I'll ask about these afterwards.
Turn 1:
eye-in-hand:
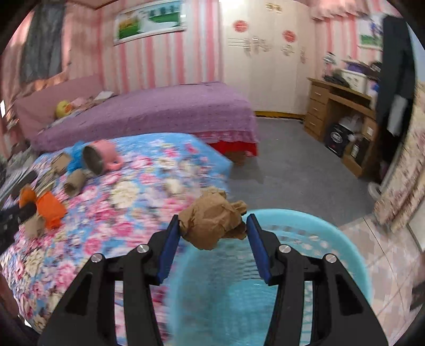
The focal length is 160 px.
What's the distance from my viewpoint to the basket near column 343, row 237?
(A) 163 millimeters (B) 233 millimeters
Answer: (A) 163 millimeters
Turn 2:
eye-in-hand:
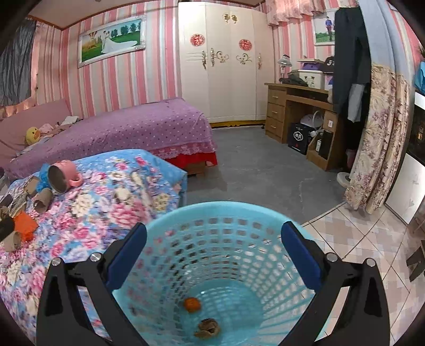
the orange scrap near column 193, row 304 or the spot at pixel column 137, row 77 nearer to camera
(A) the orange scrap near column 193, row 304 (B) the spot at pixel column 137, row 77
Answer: (A) the orange scrap near column 193, row 304
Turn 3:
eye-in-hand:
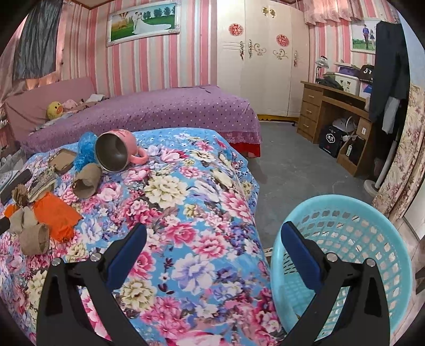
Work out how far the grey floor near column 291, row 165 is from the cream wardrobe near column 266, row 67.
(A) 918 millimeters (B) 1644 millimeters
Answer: (B) 1644 millimeters
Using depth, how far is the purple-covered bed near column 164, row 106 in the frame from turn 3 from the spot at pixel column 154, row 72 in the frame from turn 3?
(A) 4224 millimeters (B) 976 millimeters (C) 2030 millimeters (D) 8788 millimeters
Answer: (C) 2030 millimeters
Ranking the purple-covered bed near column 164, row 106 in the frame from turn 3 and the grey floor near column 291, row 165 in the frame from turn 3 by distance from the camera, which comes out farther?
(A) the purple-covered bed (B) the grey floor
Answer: (B) the grey floor
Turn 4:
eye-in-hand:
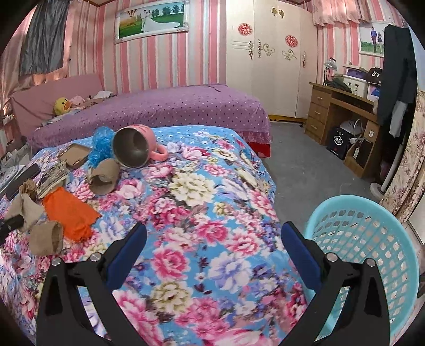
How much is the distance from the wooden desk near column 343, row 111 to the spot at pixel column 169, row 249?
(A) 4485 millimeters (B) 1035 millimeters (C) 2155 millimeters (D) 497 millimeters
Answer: (C) 2155 millimeters
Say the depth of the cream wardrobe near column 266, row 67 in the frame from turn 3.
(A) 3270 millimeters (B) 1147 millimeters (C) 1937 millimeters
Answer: (C) 1937 millimeters
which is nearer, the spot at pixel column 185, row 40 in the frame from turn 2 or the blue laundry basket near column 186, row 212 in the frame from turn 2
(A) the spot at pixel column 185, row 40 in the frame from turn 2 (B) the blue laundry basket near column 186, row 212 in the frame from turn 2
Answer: (B) the blue laundry basket near column 186, row 212 in the frame from turn 2
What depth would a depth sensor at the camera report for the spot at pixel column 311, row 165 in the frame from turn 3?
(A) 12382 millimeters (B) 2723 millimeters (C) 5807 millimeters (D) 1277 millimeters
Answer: (D) 1277 millimeters
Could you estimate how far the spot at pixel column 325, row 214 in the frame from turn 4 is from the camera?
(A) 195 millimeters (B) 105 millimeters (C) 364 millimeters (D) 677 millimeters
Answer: (A) 195 millimeters
